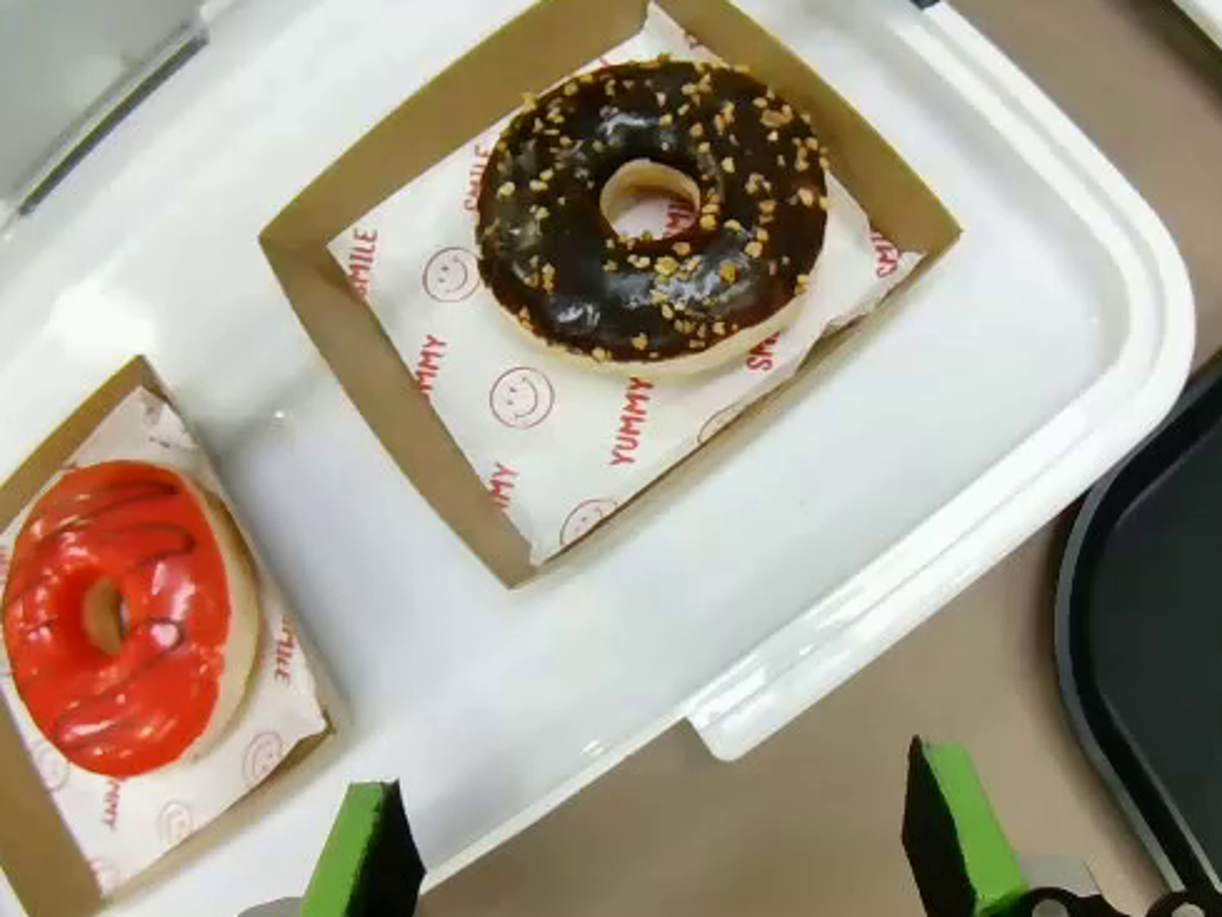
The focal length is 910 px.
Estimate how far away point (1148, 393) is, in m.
0.200
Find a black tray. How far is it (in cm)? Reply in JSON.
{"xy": [1220, 558], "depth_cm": 20.8}
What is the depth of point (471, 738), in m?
0.240
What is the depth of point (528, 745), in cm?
23.6
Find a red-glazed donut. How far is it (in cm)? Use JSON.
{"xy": [126, 595], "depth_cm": 23.1}
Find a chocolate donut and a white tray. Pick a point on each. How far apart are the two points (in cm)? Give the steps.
Chocolate donut: pixel (693, 131), depth ~ 21.6 cm
White tray: pixel (1033, 358), depth ~ 21.9 cm
Offset in the image plane ~ 10.8 cm
Depth offset = 21.9 - 21.6 = 0.3 cm
Straight-line distance = sqrt(offset in the image plane**2 + depth offset**2) = sqrt(10.8**2 + 0.3**2) = 10.8 cm
